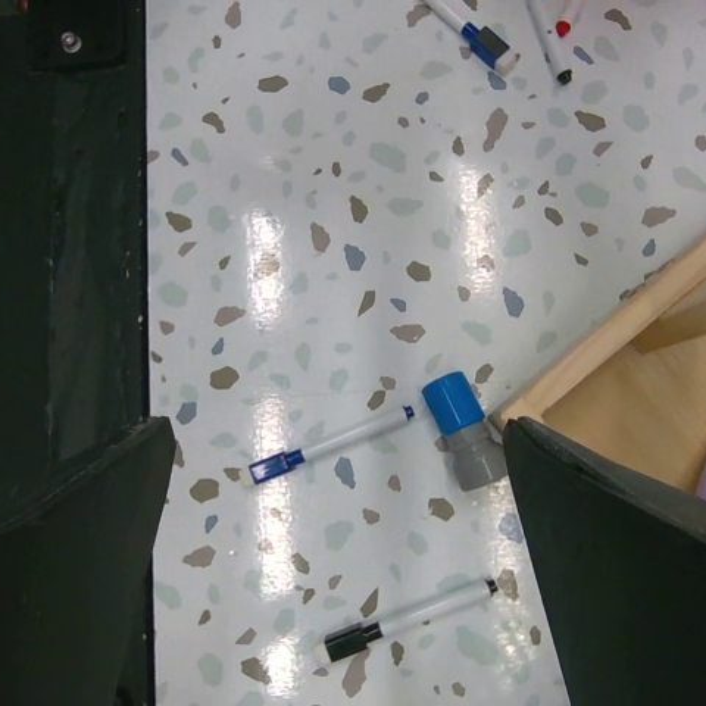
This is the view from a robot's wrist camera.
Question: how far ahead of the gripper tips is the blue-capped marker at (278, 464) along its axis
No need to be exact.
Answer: approx. 9 cm

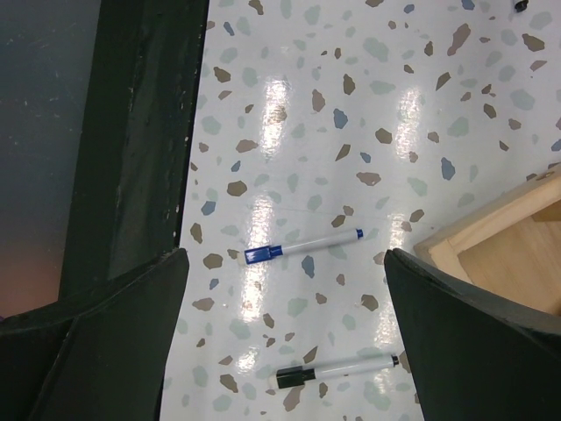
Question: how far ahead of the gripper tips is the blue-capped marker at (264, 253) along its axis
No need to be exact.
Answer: approx. 9 cm

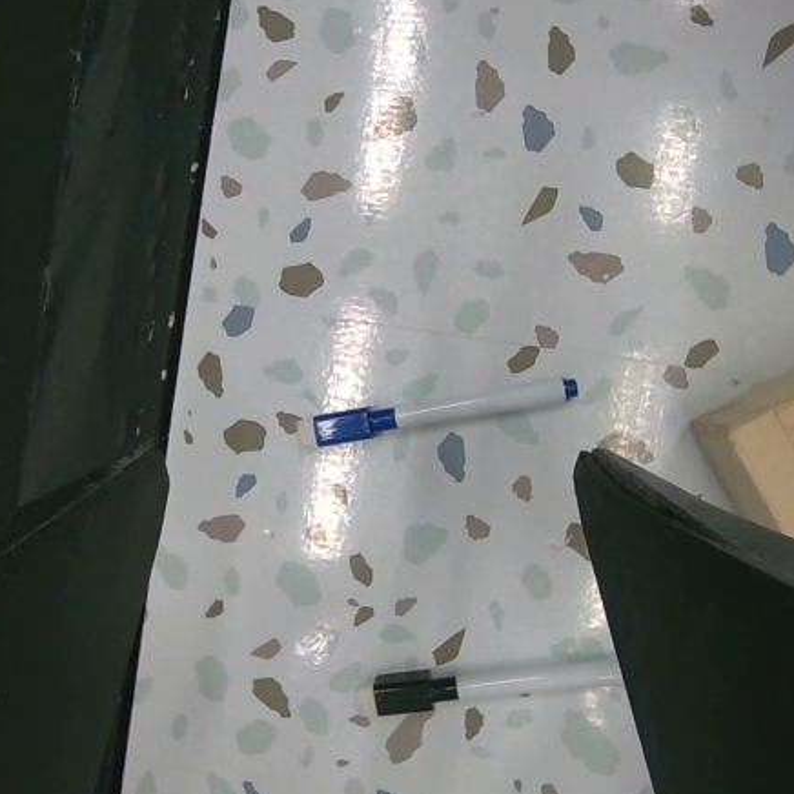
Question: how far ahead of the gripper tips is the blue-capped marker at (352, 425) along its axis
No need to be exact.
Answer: approx. 9 cm

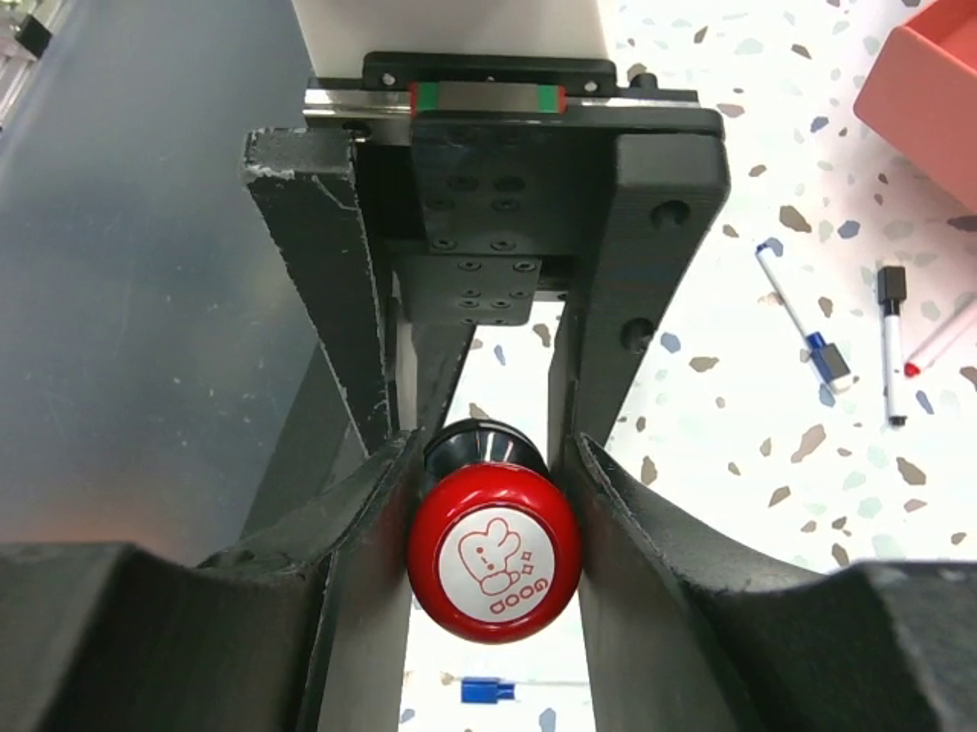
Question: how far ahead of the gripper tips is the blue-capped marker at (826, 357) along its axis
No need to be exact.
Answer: approx. 17 cm

